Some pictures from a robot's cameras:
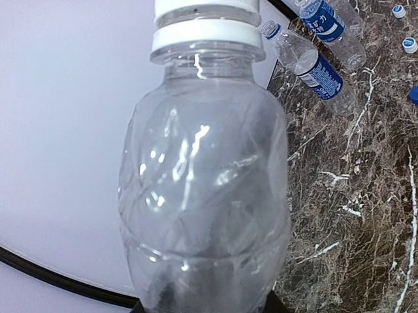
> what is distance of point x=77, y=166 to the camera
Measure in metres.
Close to 0.513 m.
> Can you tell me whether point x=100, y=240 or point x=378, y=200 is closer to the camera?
It looks like point x=378, y=200 is nearer.
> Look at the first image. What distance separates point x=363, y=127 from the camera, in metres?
Around 0.329 m.
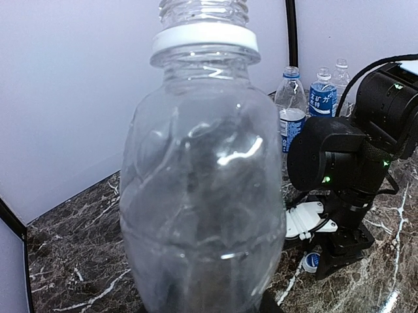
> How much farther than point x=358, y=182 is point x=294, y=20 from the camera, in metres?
About 0.581 m.
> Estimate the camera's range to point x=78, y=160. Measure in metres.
Looks like 0.544 m.
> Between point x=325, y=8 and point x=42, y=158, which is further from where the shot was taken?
I'd go with point x=325, y=8.
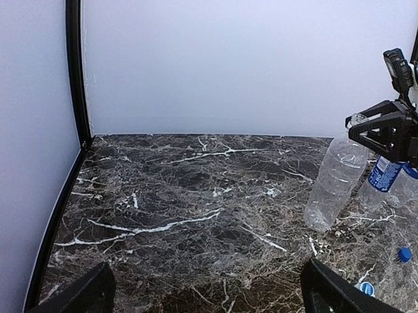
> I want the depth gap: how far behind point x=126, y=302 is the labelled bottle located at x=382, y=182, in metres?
Looks like 0.122 m.
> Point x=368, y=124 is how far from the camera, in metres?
Its depth is about 0.228 m.
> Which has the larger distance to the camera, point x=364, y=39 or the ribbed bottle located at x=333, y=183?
I'd go with point x=364, y=39.
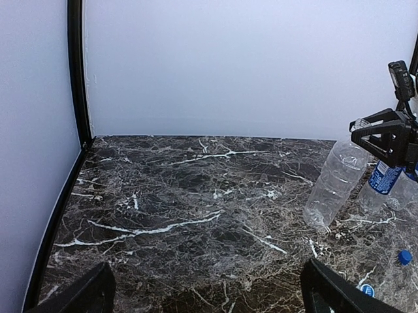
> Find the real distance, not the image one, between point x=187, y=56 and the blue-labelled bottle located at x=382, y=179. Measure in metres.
My estimate is 0.531 m.
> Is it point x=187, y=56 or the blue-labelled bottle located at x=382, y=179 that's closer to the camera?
It's the blue-labelled bottle located at x=382, y=179.
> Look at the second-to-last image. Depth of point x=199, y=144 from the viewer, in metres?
Somewhere near 0.566 m.
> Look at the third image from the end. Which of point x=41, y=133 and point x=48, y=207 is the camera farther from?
Point x=48, y=207, it's more distant.
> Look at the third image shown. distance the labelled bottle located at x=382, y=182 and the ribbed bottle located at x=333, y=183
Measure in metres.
Around 0.177 m.
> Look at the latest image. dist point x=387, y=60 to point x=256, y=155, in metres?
Roughly 0.669 m.
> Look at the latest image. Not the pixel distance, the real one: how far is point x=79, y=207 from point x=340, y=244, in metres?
Straight line: 0.471 m.
